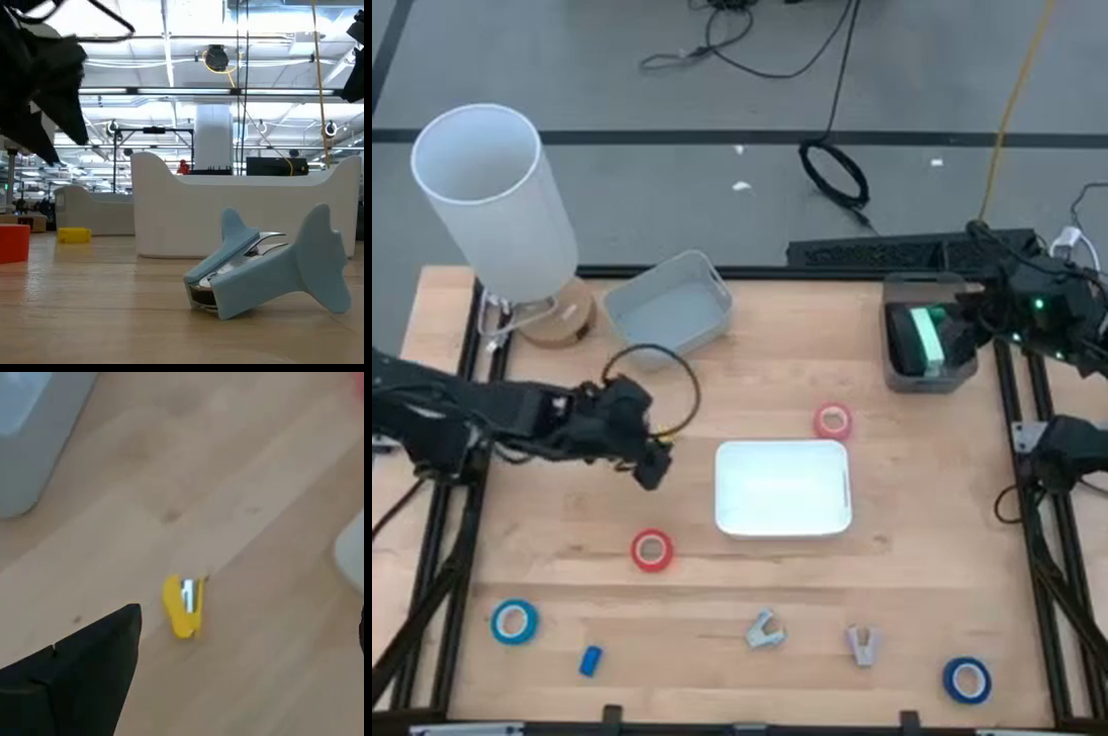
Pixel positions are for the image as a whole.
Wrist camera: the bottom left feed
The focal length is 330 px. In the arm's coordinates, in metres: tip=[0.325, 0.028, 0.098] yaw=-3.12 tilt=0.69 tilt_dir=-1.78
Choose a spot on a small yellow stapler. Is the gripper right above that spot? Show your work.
Small yellow stapler: at (183, 607)
Spot straight below the gripper: (204, 638)
Error right in the picture ≈ -0.015 m
Error up in the picture ≈ 0.016 m
Picture right, in the arm's axes = (cos(yaw), sin(yaw)) = (cos(-3.12), sin(-3.12)) = (-1.000, -0.022)
Picture up, in the arm's axes = (-sin(yaw), cos(yaw)) = (0.022, -1.000)
Move = error right × picture right + error up × picture up = -0.015 × (-1.000, -0.022) + 0.016 × (0.022, -1.000) = (0.015, -0.016) m
New position = tip + move = (0.325, 0.028) + (0.015, -0.016) = (0.340, 0.012) m
Length of the move = √(0.015² + (-0.016)²) = 0.022 m
Lined up (within 0.02 m)? 0.022 ≥ 0.02, so no
